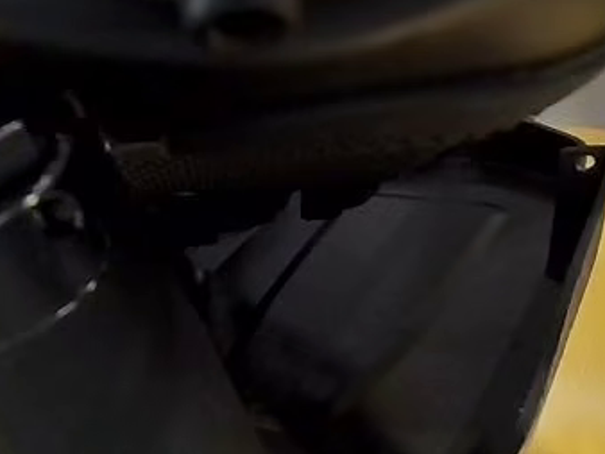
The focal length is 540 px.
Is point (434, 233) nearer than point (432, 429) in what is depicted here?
No

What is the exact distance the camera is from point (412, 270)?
0.536 feet

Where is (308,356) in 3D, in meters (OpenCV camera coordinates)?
(0.002, 0.029, 0.121)

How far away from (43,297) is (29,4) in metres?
0.025

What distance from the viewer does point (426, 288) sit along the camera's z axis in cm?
15.5

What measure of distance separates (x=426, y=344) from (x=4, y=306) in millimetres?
108

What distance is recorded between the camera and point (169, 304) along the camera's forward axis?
0.052m

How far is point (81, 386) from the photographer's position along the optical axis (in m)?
0.043

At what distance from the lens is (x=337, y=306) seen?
5.50 inches

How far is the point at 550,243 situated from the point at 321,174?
13.3 centimetres

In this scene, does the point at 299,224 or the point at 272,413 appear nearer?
the point at 272,413

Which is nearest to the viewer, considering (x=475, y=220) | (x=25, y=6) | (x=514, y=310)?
(x=25, y=6)

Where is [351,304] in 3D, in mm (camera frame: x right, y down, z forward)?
(13, 20, 142)

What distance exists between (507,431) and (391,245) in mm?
78

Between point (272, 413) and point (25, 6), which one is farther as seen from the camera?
point (272, 413)

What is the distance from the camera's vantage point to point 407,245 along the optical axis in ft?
0.581

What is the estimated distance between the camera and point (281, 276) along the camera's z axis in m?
0.145

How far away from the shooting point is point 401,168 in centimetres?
7.4

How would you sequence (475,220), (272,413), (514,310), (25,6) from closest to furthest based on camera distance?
(25,6) < (272,413) < (514,310) < (475,220)

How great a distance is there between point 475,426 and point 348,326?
3.7 centimetres

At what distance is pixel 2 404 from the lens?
41 mm

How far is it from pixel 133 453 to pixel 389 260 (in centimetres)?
12.8

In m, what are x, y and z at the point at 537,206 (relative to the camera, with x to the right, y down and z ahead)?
(0.079, -0.005, 0.209)
